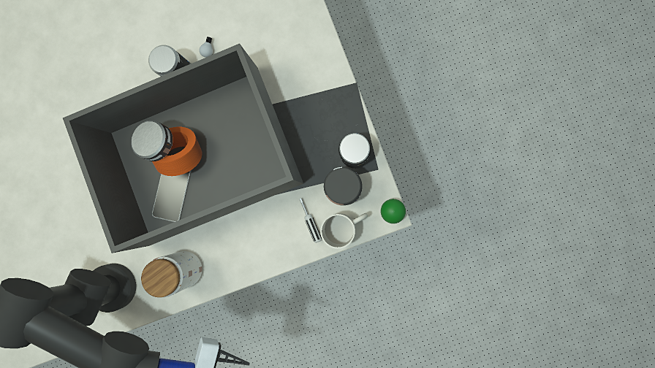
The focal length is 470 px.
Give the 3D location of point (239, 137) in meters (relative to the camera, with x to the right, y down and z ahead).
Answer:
(-0.209, -0.110, 1.120)

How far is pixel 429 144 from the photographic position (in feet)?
6.152

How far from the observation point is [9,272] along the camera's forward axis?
45.23 inches

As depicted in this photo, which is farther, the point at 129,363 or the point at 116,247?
the point at 116,247

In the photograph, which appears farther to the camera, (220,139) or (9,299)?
(220,139)

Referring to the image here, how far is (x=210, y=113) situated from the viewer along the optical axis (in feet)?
3.698

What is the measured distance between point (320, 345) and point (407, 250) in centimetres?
51.3

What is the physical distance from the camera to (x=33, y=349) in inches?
44.73

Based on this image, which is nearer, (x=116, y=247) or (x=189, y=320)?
(x=116, y=247)

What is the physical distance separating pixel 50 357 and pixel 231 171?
0.627m

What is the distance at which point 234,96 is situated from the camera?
1.125 metres

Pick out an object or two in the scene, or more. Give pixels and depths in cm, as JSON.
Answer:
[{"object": "ball", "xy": [392, 211], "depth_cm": 103.5}, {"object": "phone", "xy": [171, 196], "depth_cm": 111.6}, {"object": "screwdriver", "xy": [311, 225], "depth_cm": 108.3}]

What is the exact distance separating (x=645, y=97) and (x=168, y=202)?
179.8cm

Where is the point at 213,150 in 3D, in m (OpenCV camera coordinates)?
(-0.271, -0.081, 1.123)

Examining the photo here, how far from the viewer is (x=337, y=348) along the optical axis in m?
1.865

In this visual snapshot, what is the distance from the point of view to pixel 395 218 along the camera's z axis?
3.411ft

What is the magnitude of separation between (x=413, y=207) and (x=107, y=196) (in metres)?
1.184

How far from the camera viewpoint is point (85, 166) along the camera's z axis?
3.179 ft
